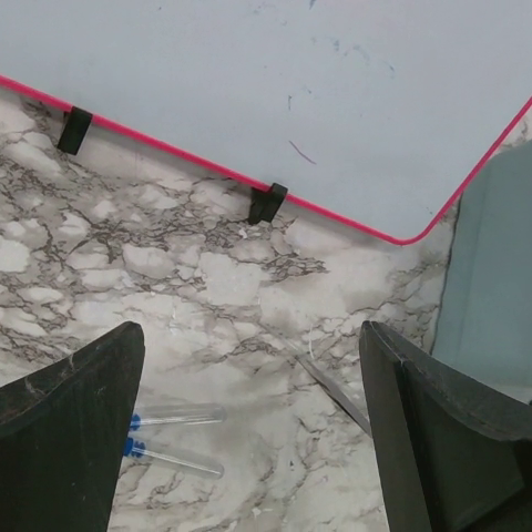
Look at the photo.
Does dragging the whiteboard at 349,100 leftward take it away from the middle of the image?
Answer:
No
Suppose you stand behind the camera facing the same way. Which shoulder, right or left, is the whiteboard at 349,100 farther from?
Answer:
Left
